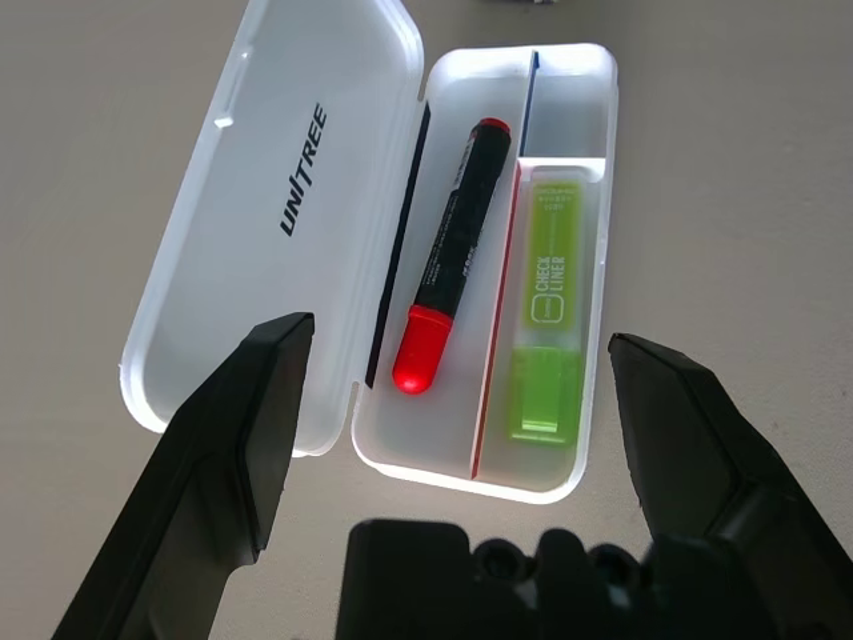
Side to side, the width of the red-capped black marker is about 1.7 centimetres.
A string stretched from the red-capped black marker to the lime-green highlighter would measure 4.5 centimetres.
